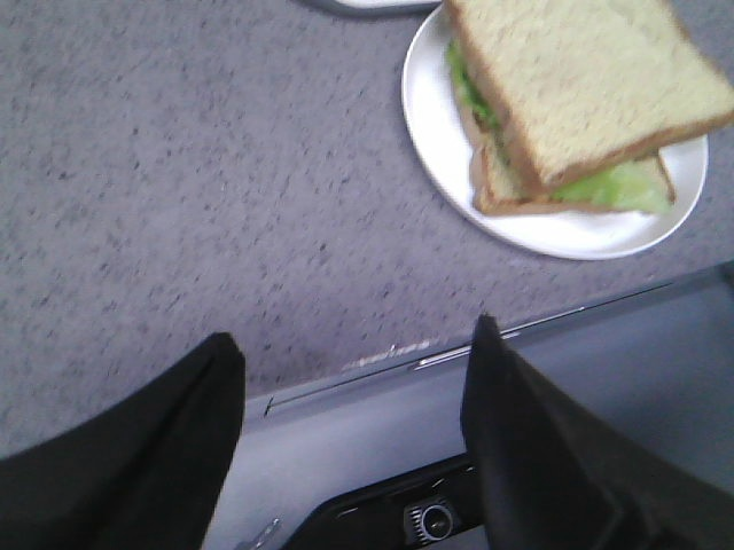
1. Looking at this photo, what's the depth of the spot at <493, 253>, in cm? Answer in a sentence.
The distance from the camera to the spot at <493, 253> is 30 cm.
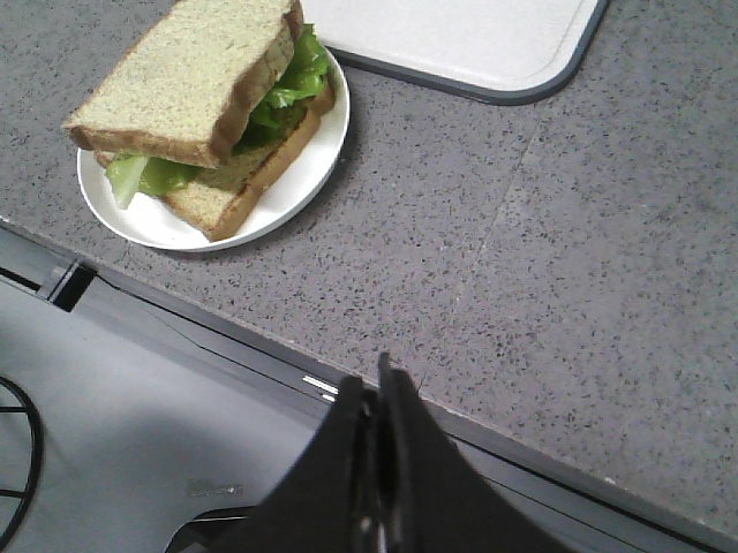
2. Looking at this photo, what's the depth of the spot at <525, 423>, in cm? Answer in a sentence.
The distance from the camera to the spot at <525, 423> is 28 cm.
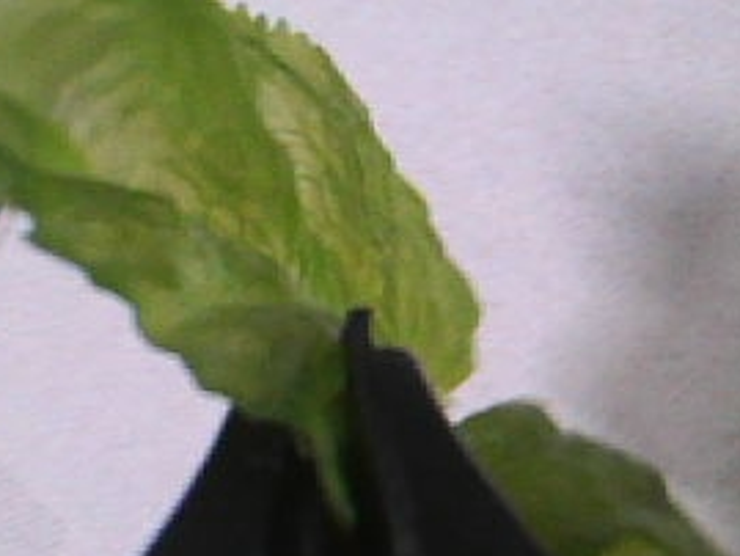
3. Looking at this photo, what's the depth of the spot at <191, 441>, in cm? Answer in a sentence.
The distance from the camera to the spot at <191, 441> is 29 cm.
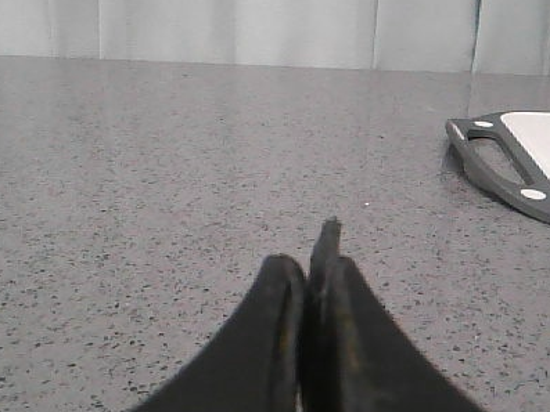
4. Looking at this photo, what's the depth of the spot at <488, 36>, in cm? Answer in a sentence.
The distance from the camera to the spot at <488, 36> is 75 cm.
